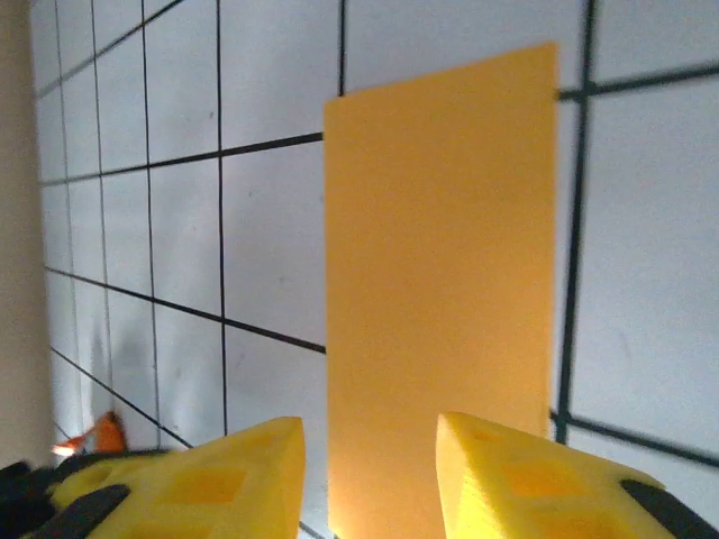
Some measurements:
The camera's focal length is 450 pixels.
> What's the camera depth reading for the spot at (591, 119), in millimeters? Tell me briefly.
The scene depth at the spot at (591, 119) is 128 mm.
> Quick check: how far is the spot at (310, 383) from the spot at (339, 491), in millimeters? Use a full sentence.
As the crow flies, the spot at (310, 383) to the spot at (339, 491) is 53 mm.
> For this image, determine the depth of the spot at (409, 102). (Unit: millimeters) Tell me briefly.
The spot at (409, 102) is at a depth of 170 mm.
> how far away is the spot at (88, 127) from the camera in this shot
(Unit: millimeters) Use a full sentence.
The estimated depth of the spot at (88, 127) from the camera is 409 mm.
